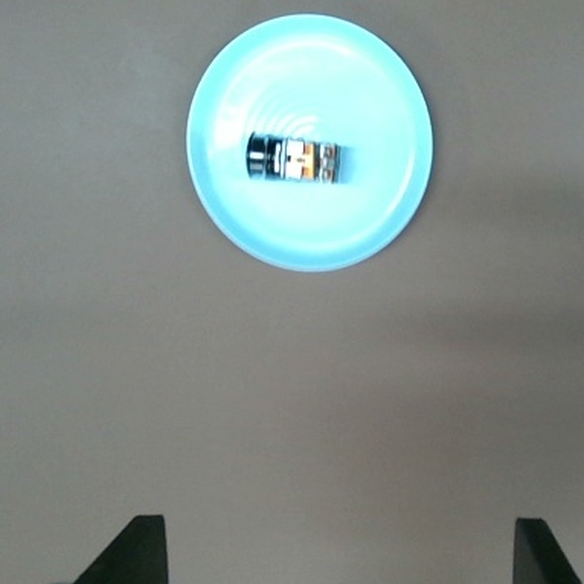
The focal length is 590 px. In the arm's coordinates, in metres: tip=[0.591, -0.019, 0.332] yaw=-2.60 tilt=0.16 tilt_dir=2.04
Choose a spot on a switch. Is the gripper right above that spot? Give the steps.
Switch: at (298, 159)
Spot straight below the gripper: (368, 303)
Offset right in the picture ≈ -0.048 m
Offset up in the picture ≈ 0.115 m
Picture right, in the arm's axes = (cos(yaw), sin(yaw)) = (cos(-2.60), sin(-2.60)) = (-0.857, -0.516)
Picture up, in the arm's axes = (-sin(yaw), cos(yaw)) = (0.516, -0.857)
Move = offset right · picture right + offset up · picture up = -0.048 · (-0.857, -0.516) + 0.115 · (0.516, -0.857) = (0.100, -0.074) m
Goal = tip + move = (0.591, -0.019) + (0.100, -0.074) = (0.691, -0.093) m
Length of the move = √(0.100² + (-0.074)²) = 0.124 m
Lined up (within 0.02 m)? 0.124 ≥ 0.02, so no
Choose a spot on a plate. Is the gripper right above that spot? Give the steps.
Plate: at (342, 77)
Spot straight below the gripper: (368, 303)
Offset right in the picture ≈ -0.016 m
Offset up in the picture ≈ 0.175 m
Picture right, in the arm's axes = (cos(yaw), sin(yaw)) = (cos(-2.60), sin(-2.60)) = (-0.857, -0.516)
Picture up, in the arm's axes = (-sin(yaw), cos(yaw)) = (0.516, -0.857)
Move = offset right · picture right + offset up · picture up = -0.016 · (-0.857, -0.516) + 0.175 · (0.516, -0.857) = (0.104, -0.142) m
Goal = tip + move = (0.591, -0.019) + (0.104, -0.142) = (0.695, -0.161) m
Length of the move = √(0.104² + (-0.142)²) = 0.176 m
Lined up (within 0.02 m)? 0.176 ≥ 0.02, so no
